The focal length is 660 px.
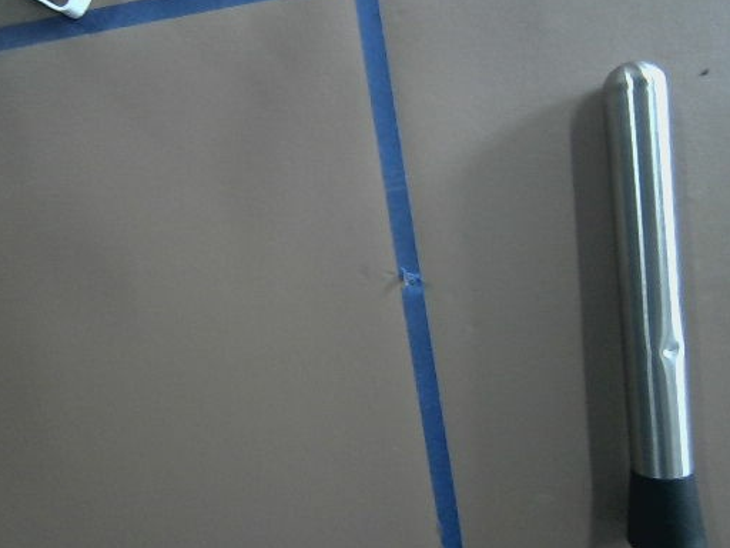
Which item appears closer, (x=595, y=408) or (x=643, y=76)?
(x=643, y=76)

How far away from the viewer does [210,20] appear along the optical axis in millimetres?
278

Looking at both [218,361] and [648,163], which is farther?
[218,361]

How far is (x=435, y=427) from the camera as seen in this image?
30.5 cm

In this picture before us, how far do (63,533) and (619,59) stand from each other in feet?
1.078

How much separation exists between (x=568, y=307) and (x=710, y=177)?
0.082 meters

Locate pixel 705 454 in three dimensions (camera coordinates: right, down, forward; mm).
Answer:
(154, 82, 309)

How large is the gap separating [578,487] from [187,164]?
0.750 feet

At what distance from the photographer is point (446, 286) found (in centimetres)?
29.6

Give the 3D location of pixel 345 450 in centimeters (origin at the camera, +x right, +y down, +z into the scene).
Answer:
(-0.9, 8.1, 30.6)

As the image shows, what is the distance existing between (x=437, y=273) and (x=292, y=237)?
66mm

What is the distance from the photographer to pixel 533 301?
297 millimetres

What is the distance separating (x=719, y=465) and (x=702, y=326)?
0.216ft

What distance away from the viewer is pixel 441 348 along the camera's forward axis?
0.300 metres

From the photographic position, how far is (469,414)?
30.4 centimetres

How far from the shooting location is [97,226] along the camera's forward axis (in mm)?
289

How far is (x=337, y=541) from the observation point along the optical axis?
1.022 feet

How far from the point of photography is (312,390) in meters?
0.301

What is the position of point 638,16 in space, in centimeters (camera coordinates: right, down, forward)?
(11.4, -10.8, 28.1)

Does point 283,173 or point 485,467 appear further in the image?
point 485,467

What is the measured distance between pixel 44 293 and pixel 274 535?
0.503 feet
